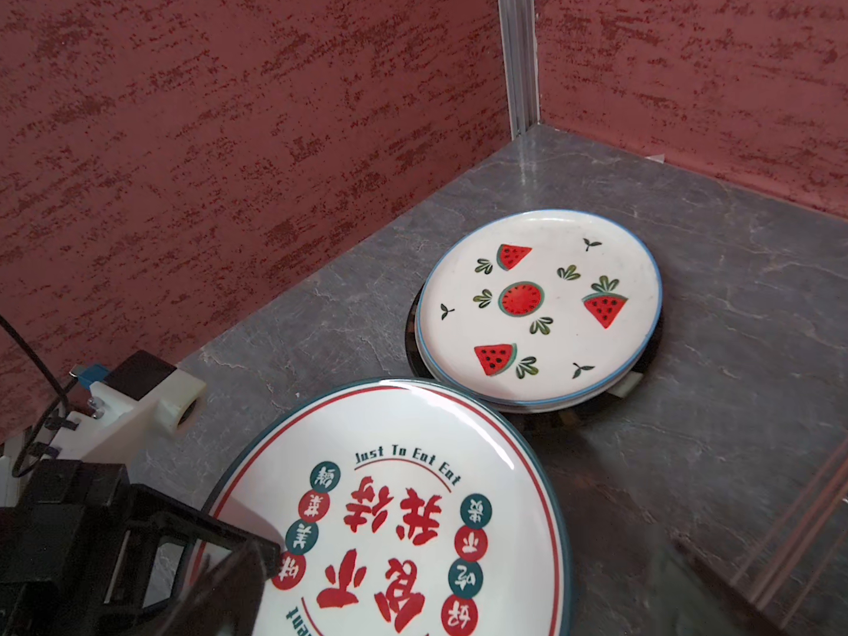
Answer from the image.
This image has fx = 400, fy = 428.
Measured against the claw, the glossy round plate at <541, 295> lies right.
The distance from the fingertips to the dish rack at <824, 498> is 0.279 metres.
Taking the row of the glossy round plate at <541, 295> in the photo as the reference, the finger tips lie below it.
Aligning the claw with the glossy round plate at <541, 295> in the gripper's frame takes 0.079 metres to the right and 0.035 metres down.
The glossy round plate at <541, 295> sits 0.357 metres from the camera.
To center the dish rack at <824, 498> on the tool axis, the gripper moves 0.231 metres to the right and 0.102 metres down.
